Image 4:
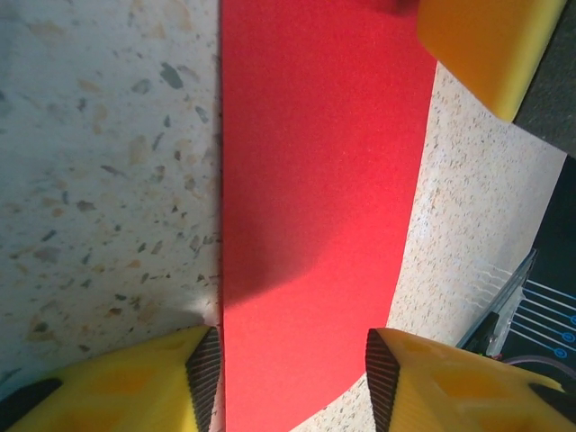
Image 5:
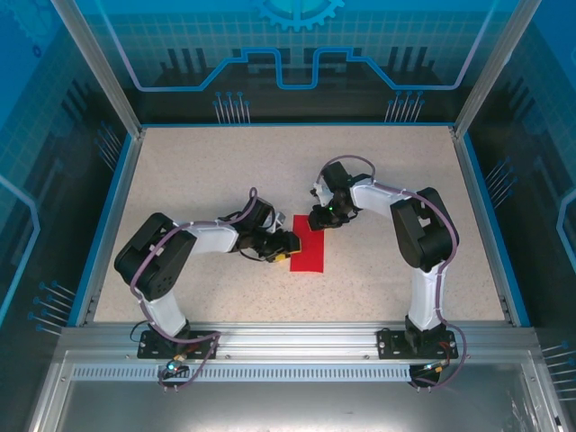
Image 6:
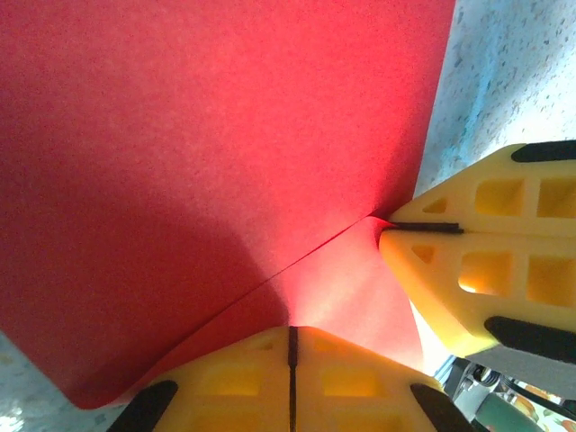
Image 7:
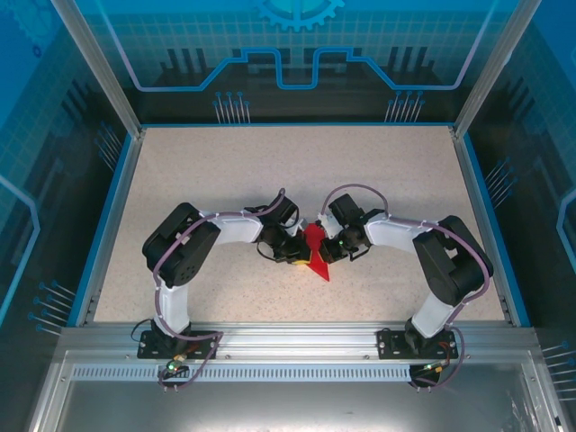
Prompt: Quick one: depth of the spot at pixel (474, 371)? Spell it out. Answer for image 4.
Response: Seven centimetres.

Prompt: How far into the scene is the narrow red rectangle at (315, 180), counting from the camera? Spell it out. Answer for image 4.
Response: Ten centimetres.

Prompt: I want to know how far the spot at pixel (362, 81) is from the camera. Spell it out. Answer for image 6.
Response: Seven centimetres.

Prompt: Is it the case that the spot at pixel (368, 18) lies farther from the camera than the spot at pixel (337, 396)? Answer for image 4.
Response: No.

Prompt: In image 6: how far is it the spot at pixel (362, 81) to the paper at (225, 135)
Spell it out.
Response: Three centimetres.

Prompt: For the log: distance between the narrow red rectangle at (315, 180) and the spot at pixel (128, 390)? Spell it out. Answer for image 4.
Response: Seven centimetres.

